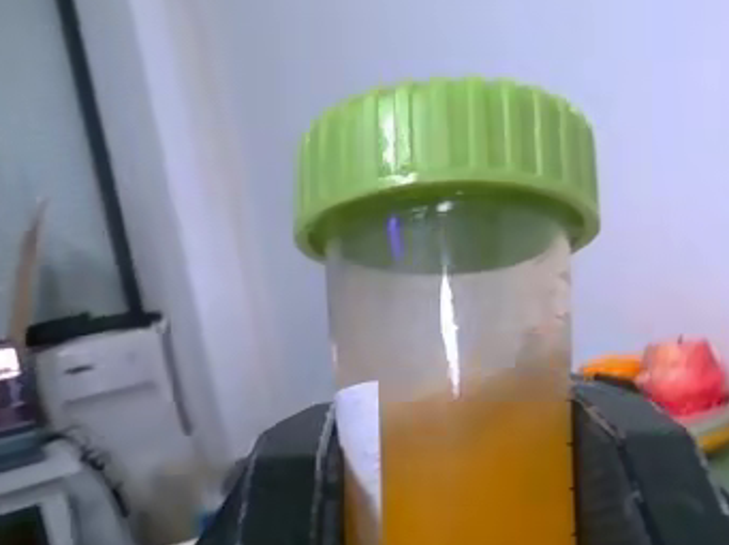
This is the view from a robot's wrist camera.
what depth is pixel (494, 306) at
roughly 80 millimeters

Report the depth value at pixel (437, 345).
roughly 79 millimeters

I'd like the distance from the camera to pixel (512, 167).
roughly 79 millimeters

